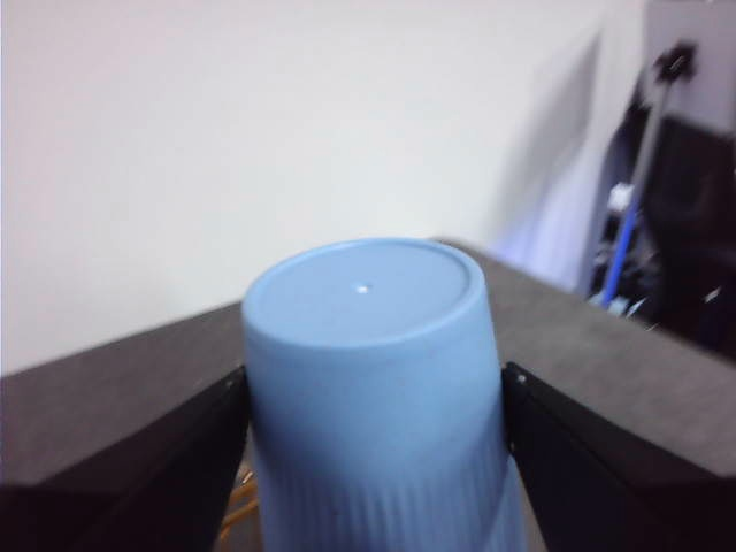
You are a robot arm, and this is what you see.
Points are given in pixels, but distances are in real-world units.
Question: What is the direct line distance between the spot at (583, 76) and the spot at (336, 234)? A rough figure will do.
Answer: About 0.63 m

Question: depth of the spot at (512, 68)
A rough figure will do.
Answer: About 0.92 m

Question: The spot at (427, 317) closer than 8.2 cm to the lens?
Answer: No

